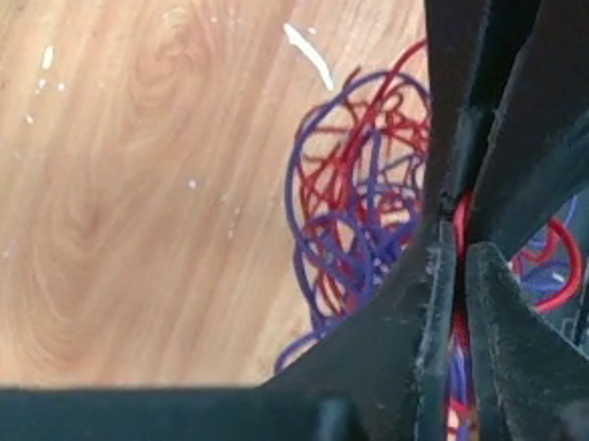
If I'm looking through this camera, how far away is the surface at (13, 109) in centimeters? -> Around 37.9 centimetres.
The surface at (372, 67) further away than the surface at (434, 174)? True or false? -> True.
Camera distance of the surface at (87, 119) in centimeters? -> Around 37.8 centimetres.
